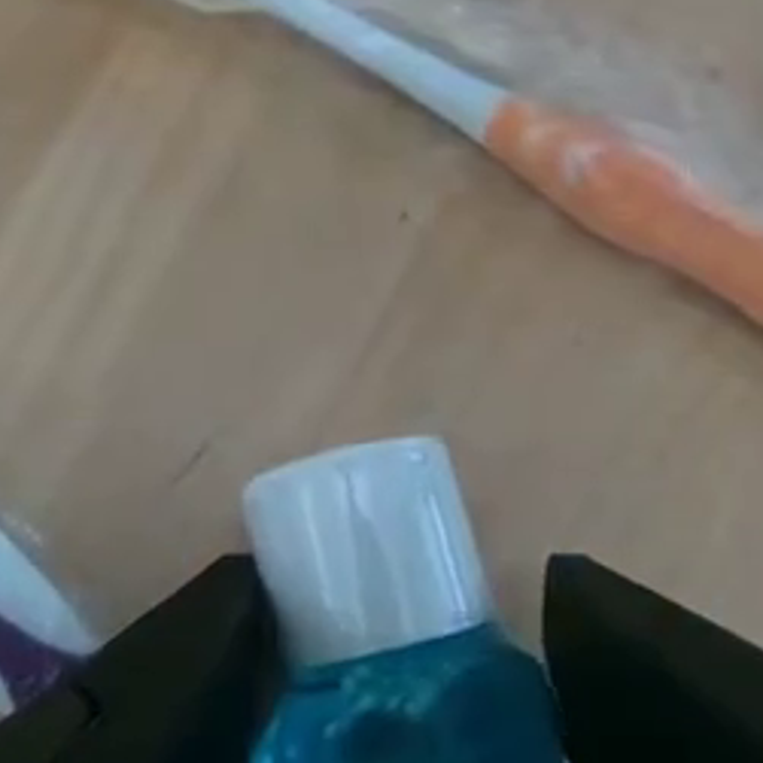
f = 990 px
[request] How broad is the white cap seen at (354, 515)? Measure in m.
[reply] 0.021 m
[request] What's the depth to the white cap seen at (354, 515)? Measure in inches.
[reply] 3.7 in
